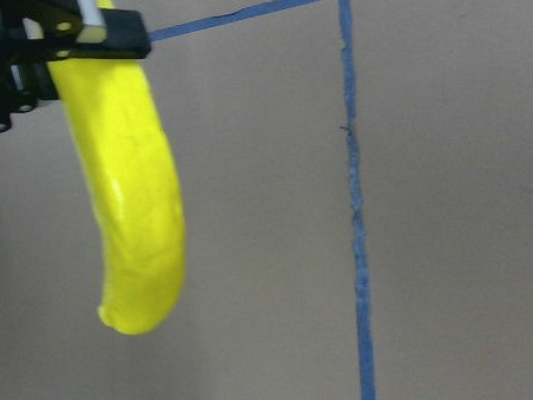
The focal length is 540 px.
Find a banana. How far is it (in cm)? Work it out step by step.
Position in the image: (119, 138)
Endpoints: (101, 60), (154, 326)
Size in the image = sqrt((154 - 101)^2 + (326 - 60)^2) = 271 px
Real size: about 13.0 cm
Depth = focal length * real size / size in the image = 540 * 13.0 / 271 = 25.9 cm
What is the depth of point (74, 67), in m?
0.241
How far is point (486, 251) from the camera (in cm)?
34.5
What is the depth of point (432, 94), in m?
0.376
